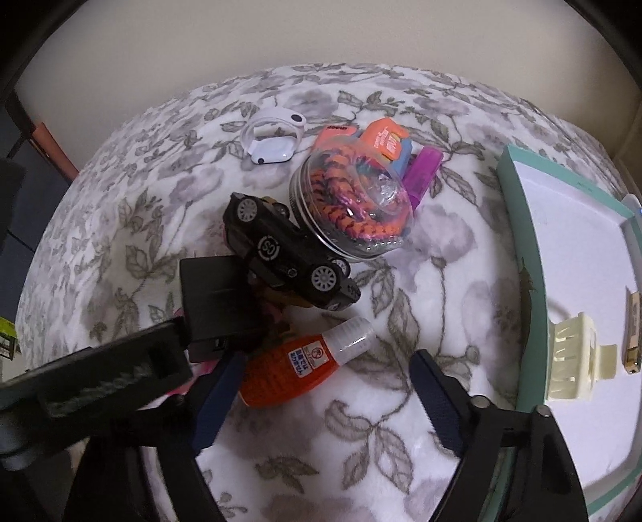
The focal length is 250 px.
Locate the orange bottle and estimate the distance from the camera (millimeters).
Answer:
[297,361], 113 millimeters

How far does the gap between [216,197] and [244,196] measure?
118mm

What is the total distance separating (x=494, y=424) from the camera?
0.175 ft

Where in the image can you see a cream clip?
(570, 357)

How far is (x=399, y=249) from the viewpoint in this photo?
0.149 metres

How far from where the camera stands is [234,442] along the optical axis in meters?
0.116

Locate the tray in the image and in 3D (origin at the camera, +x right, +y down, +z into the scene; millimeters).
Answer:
(518, 225), at (134, -40, 130)

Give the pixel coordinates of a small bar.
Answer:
(633, 337)

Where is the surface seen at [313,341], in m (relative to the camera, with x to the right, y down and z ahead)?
(-0.006, 0.028, 0.117)

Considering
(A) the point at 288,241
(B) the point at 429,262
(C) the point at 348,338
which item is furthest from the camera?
(B) the point at 429,262

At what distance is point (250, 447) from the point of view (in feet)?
0.375

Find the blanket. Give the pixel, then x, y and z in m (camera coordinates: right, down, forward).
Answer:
(433, 281), at (0.065, -0.001, 0.138)

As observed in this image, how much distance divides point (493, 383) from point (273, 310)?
13.2 centimetres

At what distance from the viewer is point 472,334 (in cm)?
12.3

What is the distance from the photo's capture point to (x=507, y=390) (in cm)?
10.6

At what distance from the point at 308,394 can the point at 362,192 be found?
10.9 cm

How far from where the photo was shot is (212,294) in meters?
0.109

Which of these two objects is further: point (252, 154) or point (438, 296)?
point (252, 154)

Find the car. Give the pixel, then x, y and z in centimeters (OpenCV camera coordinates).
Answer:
(281, 249), at (-1.8, -1.3, 9.7)

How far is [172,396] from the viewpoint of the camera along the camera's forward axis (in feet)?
0.223

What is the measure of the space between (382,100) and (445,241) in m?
0.198

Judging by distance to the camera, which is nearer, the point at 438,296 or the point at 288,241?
the point at 288,241

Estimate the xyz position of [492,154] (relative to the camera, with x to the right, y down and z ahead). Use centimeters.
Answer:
(16.1, -12.4, 17.5)
